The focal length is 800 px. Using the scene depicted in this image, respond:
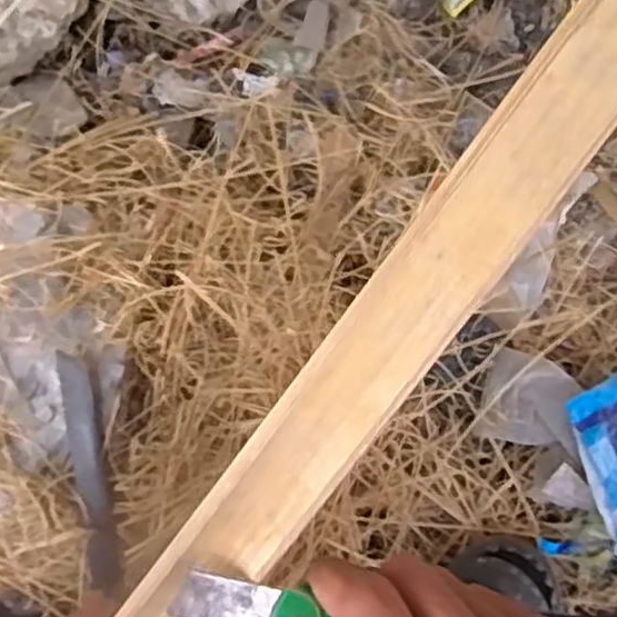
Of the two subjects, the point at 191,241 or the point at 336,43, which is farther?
the point at 336,43

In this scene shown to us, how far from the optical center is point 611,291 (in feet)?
3.29

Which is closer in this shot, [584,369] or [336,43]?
[584,369]

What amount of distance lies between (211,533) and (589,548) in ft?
2.40

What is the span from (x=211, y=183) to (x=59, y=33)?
0.31 m

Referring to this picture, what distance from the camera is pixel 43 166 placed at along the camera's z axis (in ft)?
3.14

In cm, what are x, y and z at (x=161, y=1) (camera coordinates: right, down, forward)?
(-19.6, -41.2, 107.3)

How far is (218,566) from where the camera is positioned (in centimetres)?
28.7

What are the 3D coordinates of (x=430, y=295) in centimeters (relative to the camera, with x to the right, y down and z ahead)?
(4.1, -0.5, 26.7)

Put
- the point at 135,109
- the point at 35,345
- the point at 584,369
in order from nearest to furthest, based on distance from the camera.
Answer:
the point at 35,345 < the point at 584,369 < the point at 135,109

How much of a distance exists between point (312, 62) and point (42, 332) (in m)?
0.54

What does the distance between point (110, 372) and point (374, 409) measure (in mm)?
606

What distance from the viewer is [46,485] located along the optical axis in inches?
31.32

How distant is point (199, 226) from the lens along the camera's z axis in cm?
88.3

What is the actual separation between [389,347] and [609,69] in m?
0.11

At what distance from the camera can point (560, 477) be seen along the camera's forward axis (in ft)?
2.83

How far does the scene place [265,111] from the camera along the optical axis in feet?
3.49

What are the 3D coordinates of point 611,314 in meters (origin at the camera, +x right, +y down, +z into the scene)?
(0.377, 0.007, 0.982)

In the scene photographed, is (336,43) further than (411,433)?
Yes

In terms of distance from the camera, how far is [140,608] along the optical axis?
28.9 centimetres

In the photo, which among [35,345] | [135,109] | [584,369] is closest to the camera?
[35,345]

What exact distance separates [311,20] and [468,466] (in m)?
0.66

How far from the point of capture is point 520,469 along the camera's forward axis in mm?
901
